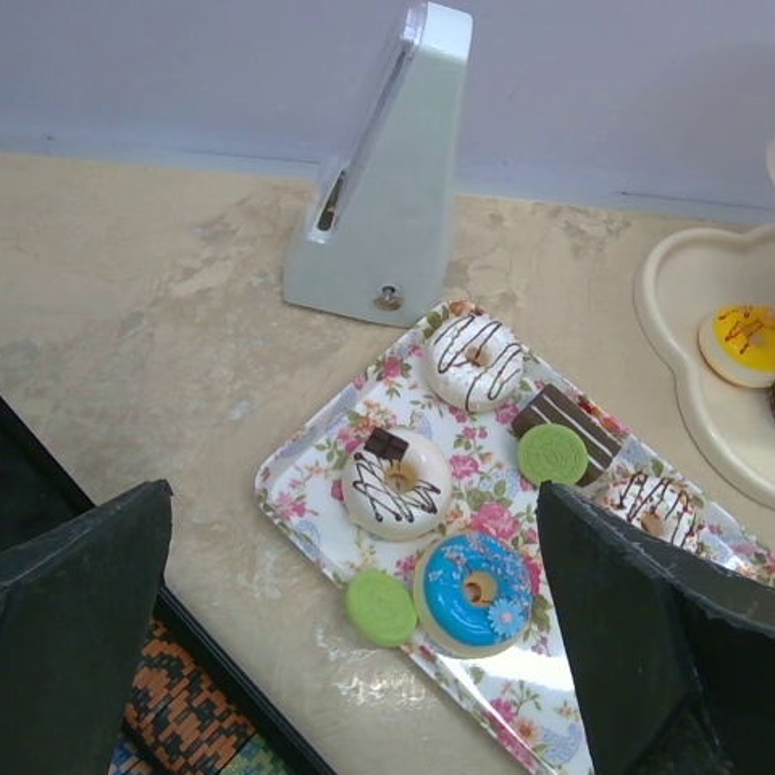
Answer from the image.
1. If you subtract the horizontal image position of the white chocolate-drizzled donut at 475,356 from that of the yellow donut at 743,339, measured from the left edge, is the result positive? Answer in JSON.
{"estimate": "yes"}
2. Cutting a strip off one side of this photo to lose the white chocolate-drizzled donut at 475,356 but keep the yellow donut at 743,339, which side should I cut, right or left? Answer in JSON.
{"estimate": "left"}
3. To approach the blue donut at 490,622 from its side facing away from the gripper, should you come in from the left or right, in the camera's view? Answer in JSON.
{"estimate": "right"}
